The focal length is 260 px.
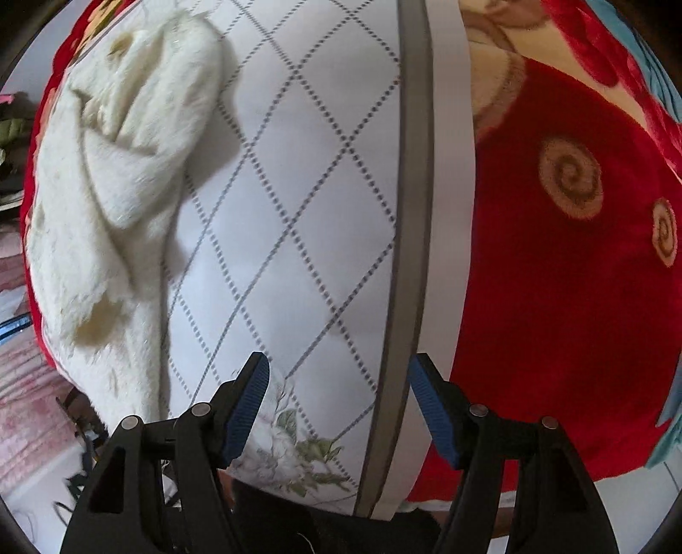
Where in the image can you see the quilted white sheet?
[306,204]

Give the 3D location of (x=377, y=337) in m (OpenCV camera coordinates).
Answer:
(0.021, 0.025, 0.137)

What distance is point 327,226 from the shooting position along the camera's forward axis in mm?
137

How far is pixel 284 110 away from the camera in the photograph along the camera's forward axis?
0.13 m

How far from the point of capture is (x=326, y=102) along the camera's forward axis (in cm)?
12.4

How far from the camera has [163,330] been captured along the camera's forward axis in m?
0.18

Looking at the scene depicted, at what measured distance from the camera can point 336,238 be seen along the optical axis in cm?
13.7

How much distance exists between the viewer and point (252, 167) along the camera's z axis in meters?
0.14

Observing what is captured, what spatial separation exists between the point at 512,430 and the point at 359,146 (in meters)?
0.14

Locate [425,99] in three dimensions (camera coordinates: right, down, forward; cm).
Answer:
(4.7, -10.2, 10.8)

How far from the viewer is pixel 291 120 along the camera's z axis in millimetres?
131

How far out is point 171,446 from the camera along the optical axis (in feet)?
0.17

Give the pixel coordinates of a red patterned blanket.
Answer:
[554, 276]
